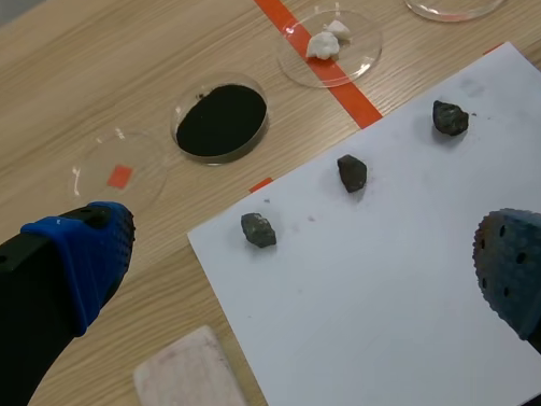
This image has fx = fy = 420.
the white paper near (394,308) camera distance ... 280 mm
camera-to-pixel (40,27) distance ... 493 mm
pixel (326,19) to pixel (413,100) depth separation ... 57 mm
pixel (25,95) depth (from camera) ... 448 mm
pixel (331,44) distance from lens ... 374 mm
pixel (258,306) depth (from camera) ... 299 mm
